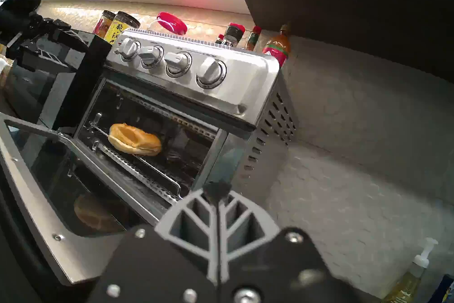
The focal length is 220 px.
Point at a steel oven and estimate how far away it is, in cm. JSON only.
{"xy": [215, 104], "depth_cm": 31.9}
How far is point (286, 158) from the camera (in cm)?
63.5
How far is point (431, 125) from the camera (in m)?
0.488
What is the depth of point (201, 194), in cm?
11.2
